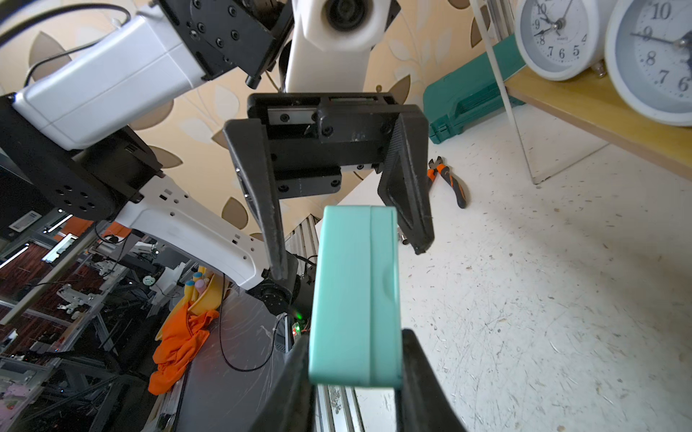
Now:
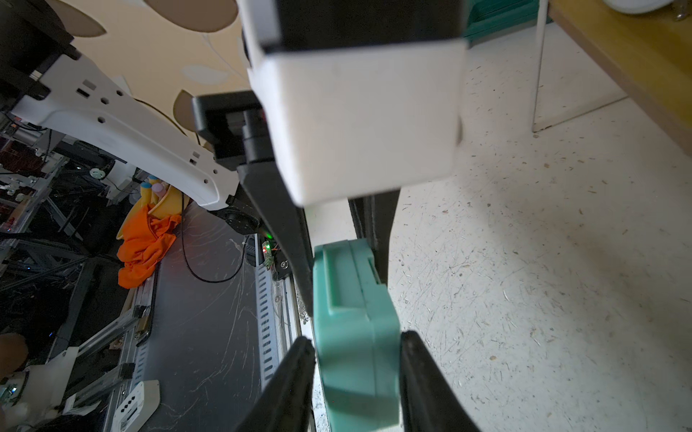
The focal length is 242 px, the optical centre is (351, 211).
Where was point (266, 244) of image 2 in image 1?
[296, 326]
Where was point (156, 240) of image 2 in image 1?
[191, 337]
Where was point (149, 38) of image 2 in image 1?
[210, 163]
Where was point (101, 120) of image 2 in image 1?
[172, 214]
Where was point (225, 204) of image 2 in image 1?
[261, 278]
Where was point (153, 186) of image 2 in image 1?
[196, 283]
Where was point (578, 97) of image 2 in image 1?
[566, 150]
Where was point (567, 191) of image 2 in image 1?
[584, 229]
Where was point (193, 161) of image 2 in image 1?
[234, 241]
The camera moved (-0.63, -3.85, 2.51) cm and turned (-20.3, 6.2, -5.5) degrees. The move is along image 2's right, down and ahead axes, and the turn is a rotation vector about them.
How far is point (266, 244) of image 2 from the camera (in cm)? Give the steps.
Match in image 1: (296, 326)
Lens distortion: small, but non-square pixels can throw off triangulation
Estimated depth ≈ 45.9 cm
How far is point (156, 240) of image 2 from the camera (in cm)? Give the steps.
Match in image 1: (191, 337)
Lens distortion: small, but non-square pixels can throw off triangulation
Estimated depth ≈ 68.8 cm
